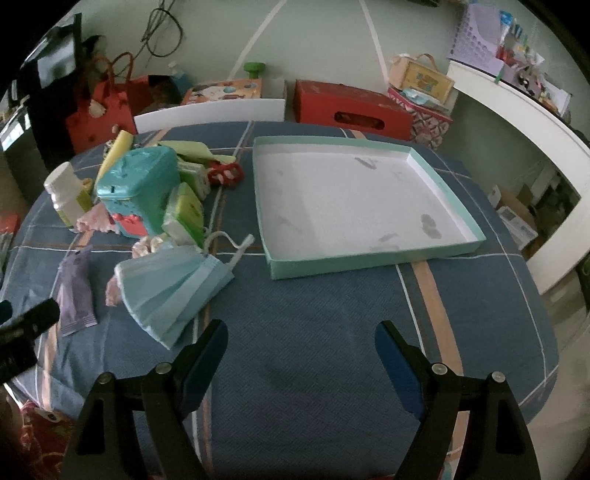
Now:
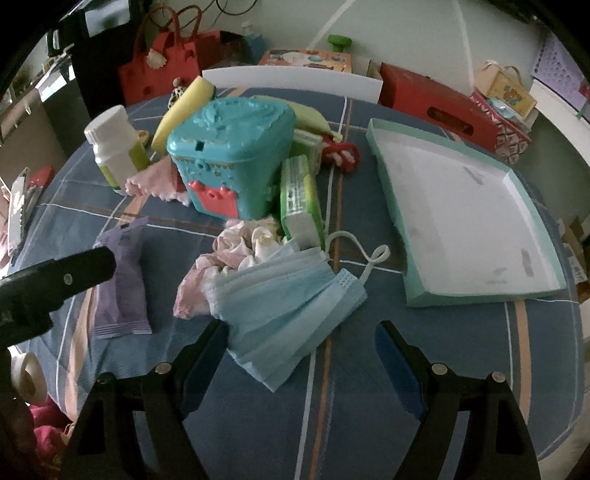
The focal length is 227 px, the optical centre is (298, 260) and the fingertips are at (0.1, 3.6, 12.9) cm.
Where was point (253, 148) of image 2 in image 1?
[140, 185]
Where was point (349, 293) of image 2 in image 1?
[214, 272]
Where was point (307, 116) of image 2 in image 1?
[195, 150]
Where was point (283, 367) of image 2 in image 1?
[171, 329]
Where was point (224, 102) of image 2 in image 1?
[130, 154]
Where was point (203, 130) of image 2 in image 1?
[115, 178]
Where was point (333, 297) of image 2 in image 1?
[200, 276]
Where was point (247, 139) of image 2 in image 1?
[137, 179]
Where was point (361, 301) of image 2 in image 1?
[228, 278]
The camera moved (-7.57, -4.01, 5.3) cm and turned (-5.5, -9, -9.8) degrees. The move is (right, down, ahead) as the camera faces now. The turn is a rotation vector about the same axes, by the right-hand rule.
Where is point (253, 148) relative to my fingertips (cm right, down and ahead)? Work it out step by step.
Same point in image 1: (140, 185)
Lens distortion: too large to triangulate
Estimated depth ≈ 11.8 cm
Right of the camera ≈ -2.6 cm
Down from the camera ≈ -6.5 cm
Offset = (right, down, depth) - fingertips = (-2.6, -6.5, 11.8) - (0.1, 3.6, 12.9) = (-2.7, -10.1, -1.1) cm
Between the fingers? no
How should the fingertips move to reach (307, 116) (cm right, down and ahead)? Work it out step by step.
Same point in image 1: (195, 150)
Lens distortion: too large to triangulate
Estimated depth ≈ 19.8 cm
Right of the camera ≈ 0.9 cm
Down from the camera ≈ -14.6 cm
Offset = (right, down, depth) - fingertips = (0.9, -14.6, 19.8) - (0.1, 3.6, 12.9) = (0.8, -18.2, 6.9) cm
Between the fingers? no
